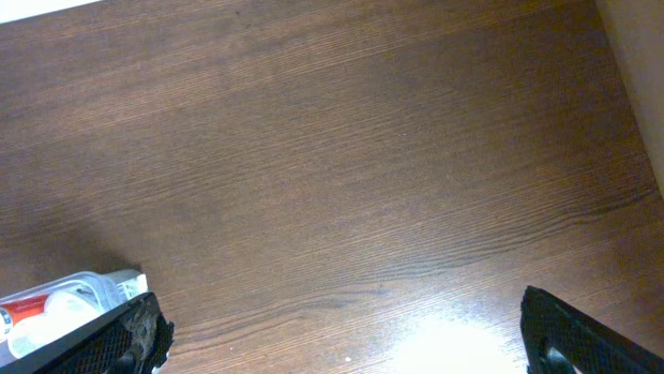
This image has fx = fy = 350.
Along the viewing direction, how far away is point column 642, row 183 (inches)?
approximately 17.2 inches
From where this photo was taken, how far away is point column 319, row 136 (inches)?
approximately 16.2 inches
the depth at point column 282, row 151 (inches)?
approximately 16.0 inches
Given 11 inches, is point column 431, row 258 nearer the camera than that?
no
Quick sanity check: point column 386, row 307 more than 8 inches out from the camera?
yes
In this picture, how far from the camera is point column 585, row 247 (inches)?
approximately 16.8 inches
